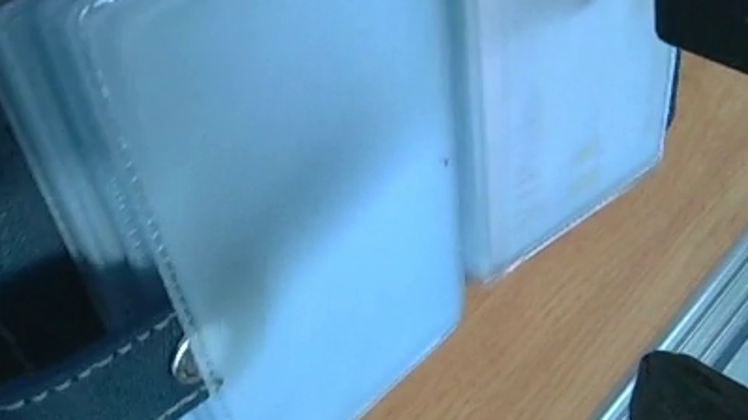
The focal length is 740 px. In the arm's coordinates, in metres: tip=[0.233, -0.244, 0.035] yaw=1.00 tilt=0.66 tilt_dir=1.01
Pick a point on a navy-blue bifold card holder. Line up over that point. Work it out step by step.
Navy-blue bifold card holder: pixel (203, 145)
Going straight down, the gripper lands at: (247, 344)
Offset right in the picture: about -0.005 m
Offset up in the picture: about 0.031 m
Picture right, in the arm's axes = (cos(yaw), sin(yaw)) = (cos(1.00), sin(1.00)) = (0.540, 0.841)
Picture up, in the arm's axes = (-sin(yaw), cos(yaw)) = (-0.841, 0.540)
Move = offset right * picture right + offset up * picture up = -0.005 * (0.540, 0.841) + 0.031 * (-0.841, 0.540) = (-0.029, 0.013) m
Goal = tip + move = (0.233, -0.244) + (-0.029, 0.013) = (0.204, -0.231) m
Distance to move = sqrt((-0.029)^2 + 0.013^2) = 0.032 m
Lined up before moving (within 0.02 m)? 0.032 >= 0.02, so no
